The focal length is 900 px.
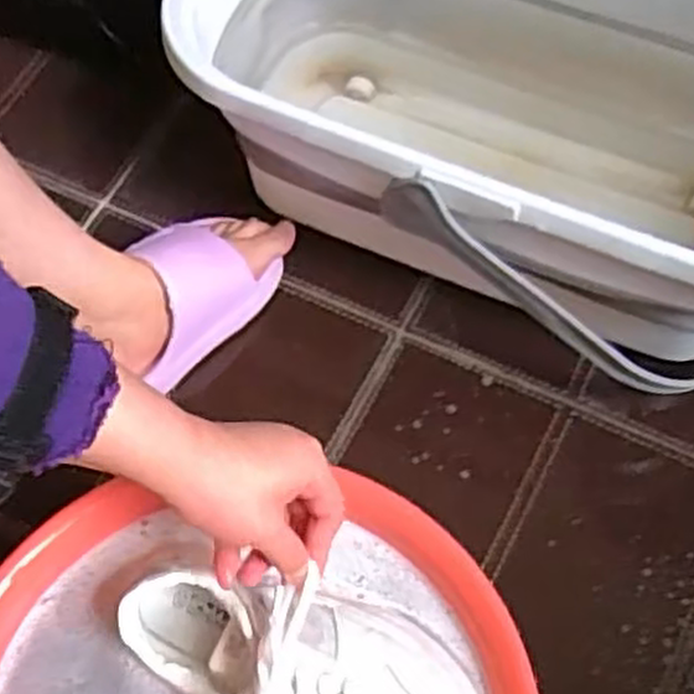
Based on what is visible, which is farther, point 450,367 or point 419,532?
point 450,367

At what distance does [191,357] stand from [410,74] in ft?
1.061

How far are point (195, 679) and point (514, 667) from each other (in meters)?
0.194

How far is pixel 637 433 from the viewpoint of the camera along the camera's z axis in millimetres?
748

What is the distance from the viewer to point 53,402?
1.244ft

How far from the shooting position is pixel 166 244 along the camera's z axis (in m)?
0.750

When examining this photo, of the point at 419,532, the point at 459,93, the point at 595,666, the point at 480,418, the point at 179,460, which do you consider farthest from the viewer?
the point at 459,93

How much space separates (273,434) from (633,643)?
14.26 inches

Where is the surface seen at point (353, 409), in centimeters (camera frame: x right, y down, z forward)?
(0.5, 5.4, 74.7)

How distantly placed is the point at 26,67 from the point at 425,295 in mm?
445

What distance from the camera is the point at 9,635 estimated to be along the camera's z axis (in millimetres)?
558

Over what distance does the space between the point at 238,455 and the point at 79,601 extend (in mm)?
208

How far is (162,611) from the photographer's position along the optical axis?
57.4cm

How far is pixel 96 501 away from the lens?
1.924 ft

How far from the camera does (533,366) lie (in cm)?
76.2

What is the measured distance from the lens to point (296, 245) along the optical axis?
2.719 feet

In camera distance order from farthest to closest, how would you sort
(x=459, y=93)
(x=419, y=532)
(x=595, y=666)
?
(x=459, y=93) > (x=595, y=666) > (x=419, y=532)

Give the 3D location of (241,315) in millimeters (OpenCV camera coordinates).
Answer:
(-90, -24, 764)

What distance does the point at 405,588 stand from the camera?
1.915 ft

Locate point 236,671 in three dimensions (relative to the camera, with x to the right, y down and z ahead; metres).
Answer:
(-0.069, 0.203, 0.539)

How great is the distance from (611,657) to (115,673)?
363 mm

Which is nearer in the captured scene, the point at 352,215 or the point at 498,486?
the point at 498,486

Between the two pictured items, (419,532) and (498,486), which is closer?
(419,532)
